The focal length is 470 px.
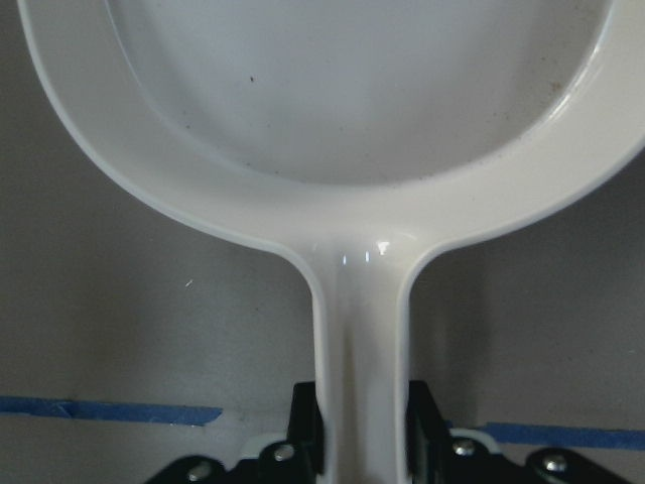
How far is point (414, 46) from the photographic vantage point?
192mm

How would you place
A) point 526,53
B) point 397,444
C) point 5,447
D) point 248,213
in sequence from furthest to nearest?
point 5,447 > point 526,53 > point 248,213 > point 397,444

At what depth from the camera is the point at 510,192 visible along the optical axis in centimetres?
16.2

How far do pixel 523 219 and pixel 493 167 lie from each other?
49 mm

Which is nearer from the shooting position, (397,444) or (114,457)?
(397,444)

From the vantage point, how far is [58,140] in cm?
21.9

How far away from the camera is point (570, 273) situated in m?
0.208

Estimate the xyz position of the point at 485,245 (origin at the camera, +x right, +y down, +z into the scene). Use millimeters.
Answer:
(72, 2, 210)

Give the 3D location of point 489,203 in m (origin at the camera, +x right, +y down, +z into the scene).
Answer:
(0.056, -0.013, 0.161)

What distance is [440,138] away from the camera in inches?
7.72

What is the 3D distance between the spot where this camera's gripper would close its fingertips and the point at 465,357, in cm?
7.9

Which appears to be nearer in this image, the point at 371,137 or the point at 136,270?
the point at 371,137

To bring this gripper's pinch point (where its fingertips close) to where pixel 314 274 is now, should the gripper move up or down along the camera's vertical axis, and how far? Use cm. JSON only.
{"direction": "up", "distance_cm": 4.8}

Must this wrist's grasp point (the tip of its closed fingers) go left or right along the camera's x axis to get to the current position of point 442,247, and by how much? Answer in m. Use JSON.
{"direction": "right", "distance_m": 0.025}

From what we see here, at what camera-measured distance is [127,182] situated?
0.145m

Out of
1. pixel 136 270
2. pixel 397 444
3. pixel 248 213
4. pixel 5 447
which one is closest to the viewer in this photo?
pixel 397 444

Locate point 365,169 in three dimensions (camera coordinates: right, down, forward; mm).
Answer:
(17, -31, 200)

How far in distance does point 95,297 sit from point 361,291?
0.485ft

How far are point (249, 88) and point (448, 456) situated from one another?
157mm

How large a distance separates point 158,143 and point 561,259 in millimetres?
177

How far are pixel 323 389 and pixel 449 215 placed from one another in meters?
0.073

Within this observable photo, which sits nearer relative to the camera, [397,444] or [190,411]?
[397,444]

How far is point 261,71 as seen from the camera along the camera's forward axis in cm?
19.6

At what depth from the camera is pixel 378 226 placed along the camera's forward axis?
0.163 metres

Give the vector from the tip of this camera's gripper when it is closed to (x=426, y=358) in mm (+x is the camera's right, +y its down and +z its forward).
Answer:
(36, -3, 60)

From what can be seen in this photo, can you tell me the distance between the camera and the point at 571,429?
0.219 metres

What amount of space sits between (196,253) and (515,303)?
149 mm
